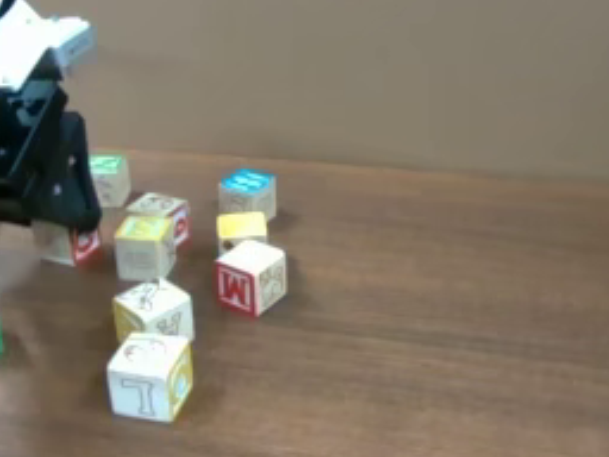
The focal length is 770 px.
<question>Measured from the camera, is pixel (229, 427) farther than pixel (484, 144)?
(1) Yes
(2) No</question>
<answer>2</answer>
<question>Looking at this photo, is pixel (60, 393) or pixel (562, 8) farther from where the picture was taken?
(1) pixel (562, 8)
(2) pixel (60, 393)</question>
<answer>1</answer>
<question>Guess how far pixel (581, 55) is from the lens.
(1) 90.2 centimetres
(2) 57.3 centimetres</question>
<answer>2</answer>
